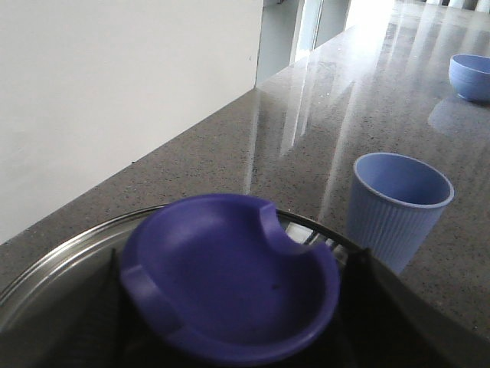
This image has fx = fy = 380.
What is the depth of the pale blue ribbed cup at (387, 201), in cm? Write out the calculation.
True size ≈ 7.7 cm
Edge pixels: (353, 178), (430, 231)
Size in the image = sqrt((430 - 353)^2 + (231 - 178)^2) = 93 px
Depth = focal length * true size / size in the image = 380 * 7.7 / 93 = 31.5 cm
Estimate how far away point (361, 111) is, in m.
0.695
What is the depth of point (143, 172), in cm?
46.6
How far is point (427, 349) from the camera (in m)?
0.065
